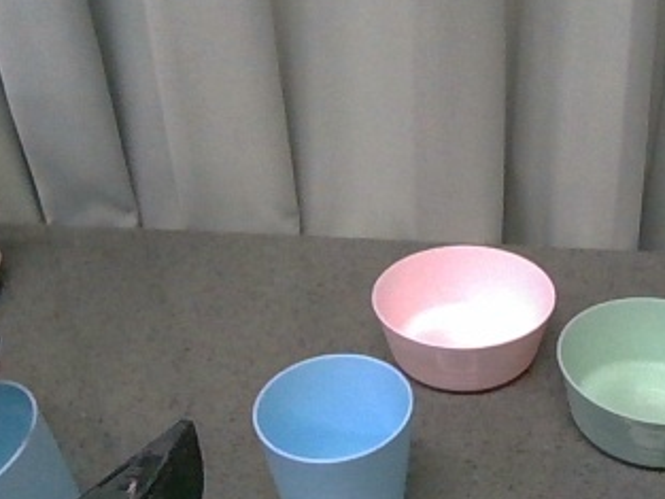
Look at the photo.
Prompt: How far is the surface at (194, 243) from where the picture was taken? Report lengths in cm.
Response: 74.1 centimetres

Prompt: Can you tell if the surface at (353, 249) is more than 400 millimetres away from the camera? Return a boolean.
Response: True

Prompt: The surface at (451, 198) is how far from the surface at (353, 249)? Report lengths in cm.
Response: 9.3 centimetres

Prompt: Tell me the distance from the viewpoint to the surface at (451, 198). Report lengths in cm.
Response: 68.2 centimetres

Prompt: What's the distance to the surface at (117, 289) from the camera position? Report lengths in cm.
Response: 68.4 centimetres

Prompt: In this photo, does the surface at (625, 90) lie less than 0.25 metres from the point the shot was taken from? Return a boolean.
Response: False

